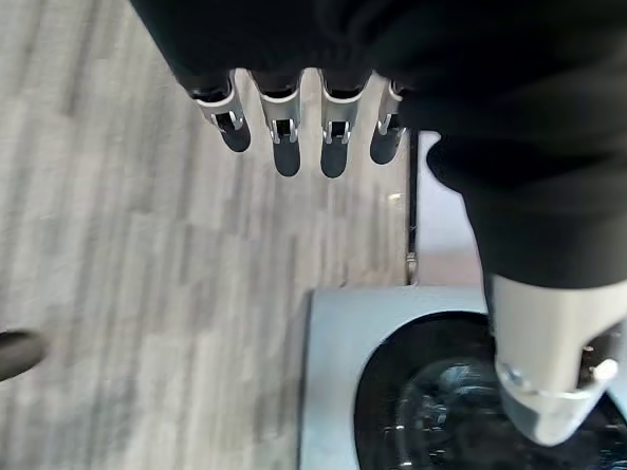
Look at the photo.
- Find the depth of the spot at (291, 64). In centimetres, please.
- Roughly 7.2cm from the viewpoint.
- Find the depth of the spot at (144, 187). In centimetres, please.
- Roughly 63.4cm from the viewpoint.
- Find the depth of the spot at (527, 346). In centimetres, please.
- Roughly 7.8cm from the viewpoint.
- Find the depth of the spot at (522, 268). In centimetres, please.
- Roughly 6.7cm from the viewpoint.
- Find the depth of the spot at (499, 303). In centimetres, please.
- Roughly 7.9cm from the viewpoint.
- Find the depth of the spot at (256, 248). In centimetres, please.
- Roughly 79.3cm from the viewpoint.
